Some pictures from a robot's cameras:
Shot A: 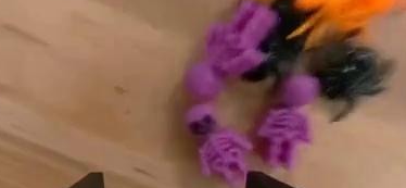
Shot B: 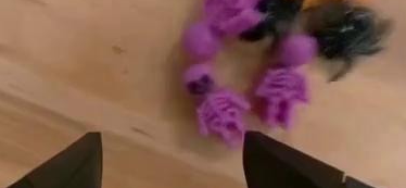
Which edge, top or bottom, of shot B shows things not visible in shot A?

Bottom.

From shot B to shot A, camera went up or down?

Up.

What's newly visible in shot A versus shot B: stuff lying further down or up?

Up.

